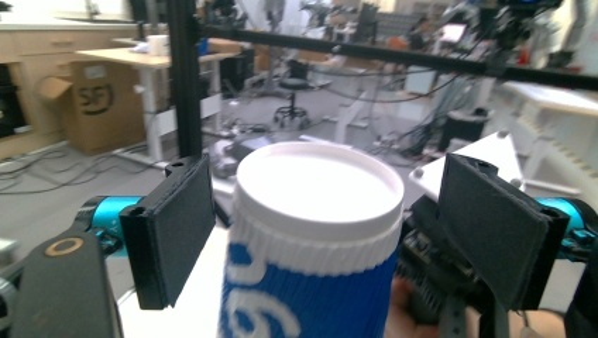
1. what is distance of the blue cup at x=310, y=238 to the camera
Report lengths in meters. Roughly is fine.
0.1
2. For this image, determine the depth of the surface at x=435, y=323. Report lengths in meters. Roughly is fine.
0.2
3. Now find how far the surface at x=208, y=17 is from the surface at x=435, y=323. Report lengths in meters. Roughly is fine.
1.1
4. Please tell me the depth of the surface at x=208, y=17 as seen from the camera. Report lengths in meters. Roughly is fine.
1.1
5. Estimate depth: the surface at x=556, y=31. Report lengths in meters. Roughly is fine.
2.4
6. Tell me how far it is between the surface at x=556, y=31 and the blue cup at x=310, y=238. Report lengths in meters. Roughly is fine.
3.2
